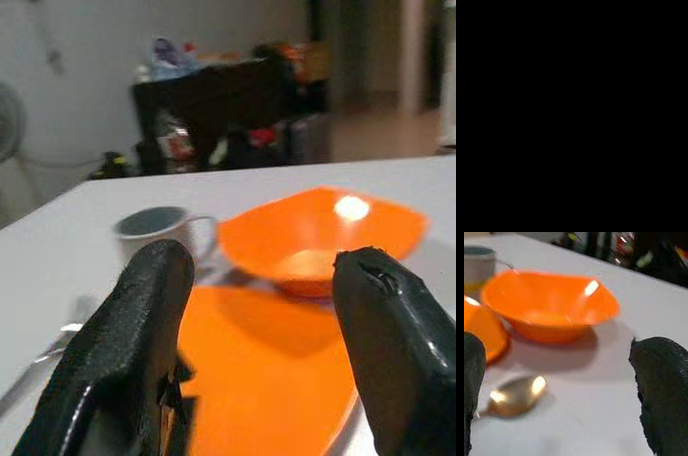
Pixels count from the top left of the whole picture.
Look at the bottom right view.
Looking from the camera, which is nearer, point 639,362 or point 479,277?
point 639,362

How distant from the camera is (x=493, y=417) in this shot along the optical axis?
0.900ft

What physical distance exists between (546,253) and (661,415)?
0.801m

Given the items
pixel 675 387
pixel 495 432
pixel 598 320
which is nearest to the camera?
pixel 675 387

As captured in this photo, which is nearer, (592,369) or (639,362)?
(639,362)

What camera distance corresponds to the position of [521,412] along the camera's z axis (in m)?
0.286

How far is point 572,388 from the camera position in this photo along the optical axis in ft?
1.077

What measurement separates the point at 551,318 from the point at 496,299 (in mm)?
92

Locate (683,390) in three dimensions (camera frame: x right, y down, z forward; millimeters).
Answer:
(25, 11, 74)

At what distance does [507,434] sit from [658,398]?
20.5cm

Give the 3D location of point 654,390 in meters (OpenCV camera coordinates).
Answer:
(0.022, 0.013, 0.088)

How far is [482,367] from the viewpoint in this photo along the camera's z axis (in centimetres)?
9.9

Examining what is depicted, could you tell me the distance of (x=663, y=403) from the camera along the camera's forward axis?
0.083 m

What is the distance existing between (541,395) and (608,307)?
6.72 inches

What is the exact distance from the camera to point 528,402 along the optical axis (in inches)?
11.66

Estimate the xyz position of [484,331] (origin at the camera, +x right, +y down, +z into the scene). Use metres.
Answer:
(-0.122, -0.016, 0.387)

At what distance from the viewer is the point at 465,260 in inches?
17.32

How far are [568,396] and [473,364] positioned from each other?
23.7 centimetres

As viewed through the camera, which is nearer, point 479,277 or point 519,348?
point 519,348

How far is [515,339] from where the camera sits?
1.290ft

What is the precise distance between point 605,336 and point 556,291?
0.110 meters

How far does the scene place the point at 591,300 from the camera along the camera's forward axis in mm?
452

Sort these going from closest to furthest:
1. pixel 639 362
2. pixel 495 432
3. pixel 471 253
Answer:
1. pixel 639 362
2. pixel 495 432
3. pixel 471 253
